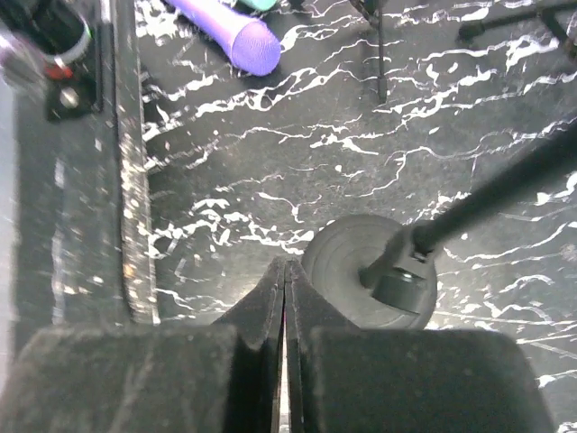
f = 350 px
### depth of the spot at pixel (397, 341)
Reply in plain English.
The z-distance from the camera to the spot at pixel (397, 341) is 3.3 cm.

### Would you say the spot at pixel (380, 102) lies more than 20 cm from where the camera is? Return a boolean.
True

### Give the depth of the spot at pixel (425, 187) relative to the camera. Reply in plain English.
From the lens, the spot at pixel (425, 187) is about 31.9 cm away.

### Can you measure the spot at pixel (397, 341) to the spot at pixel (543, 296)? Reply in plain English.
In the real scene, the spot at pixel (397, 341) and the spot at pixel (543, 296) are separated by 32.3 cm, point to point.

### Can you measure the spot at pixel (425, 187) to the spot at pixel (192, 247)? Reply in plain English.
The straight-line distance between the spot at pixel (425, 187) and the spot at pixel (192, 247) is 22.6 cm.

